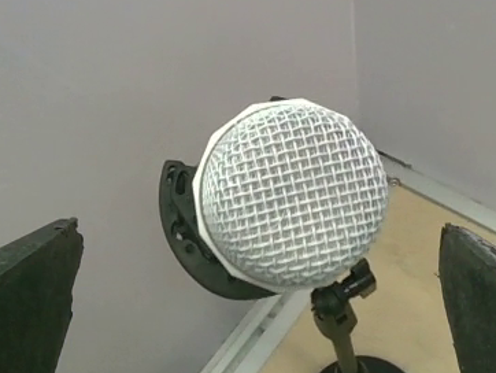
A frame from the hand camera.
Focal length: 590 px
the white microphone @ x=289, y=187_width	43 mm.
range to the white microphone @ x=289, y=187	130 mm.
